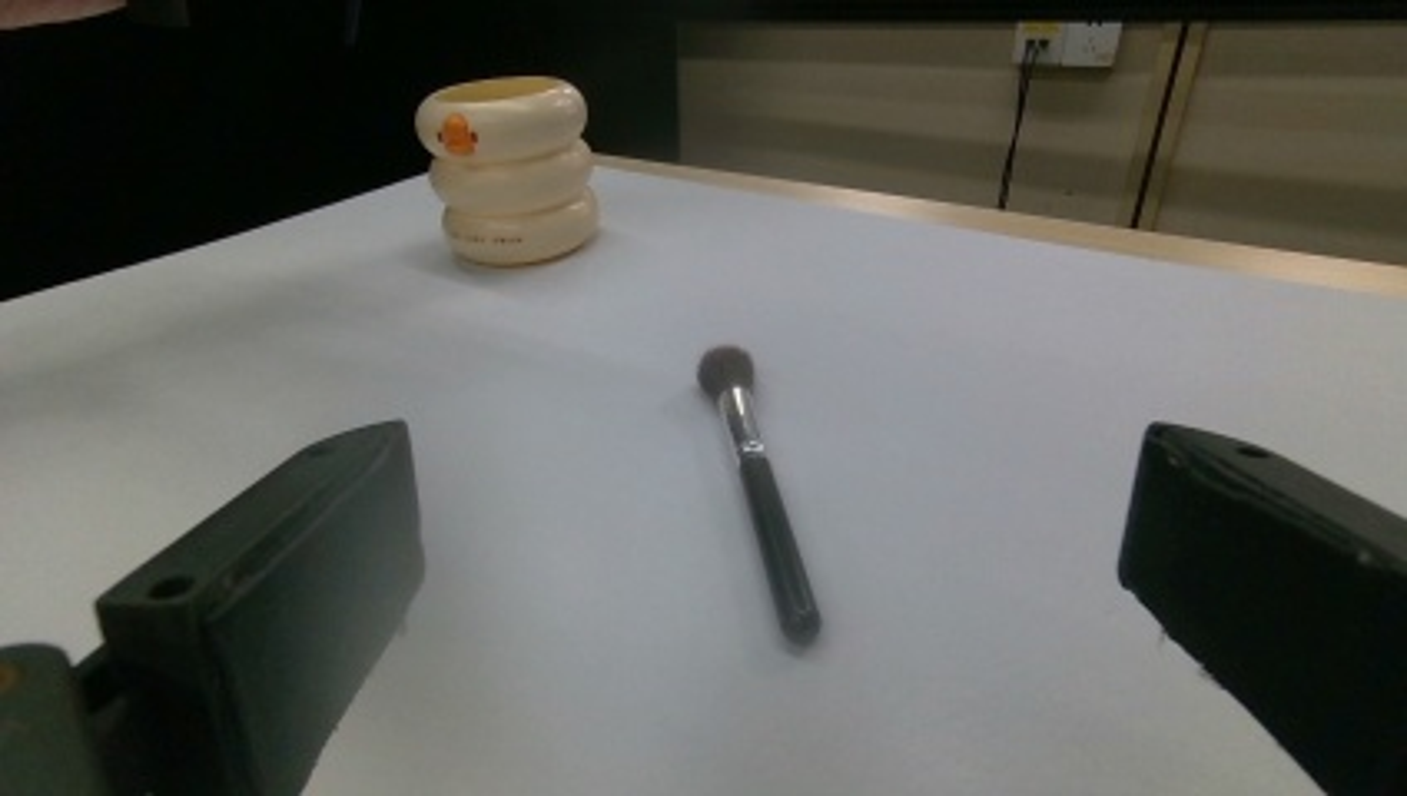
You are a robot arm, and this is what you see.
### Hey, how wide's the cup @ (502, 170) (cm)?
9.6 cm

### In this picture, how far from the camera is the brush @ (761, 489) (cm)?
Approximately 24.5 cm.

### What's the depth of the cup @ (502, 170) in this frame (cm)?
About 42.1 cm.

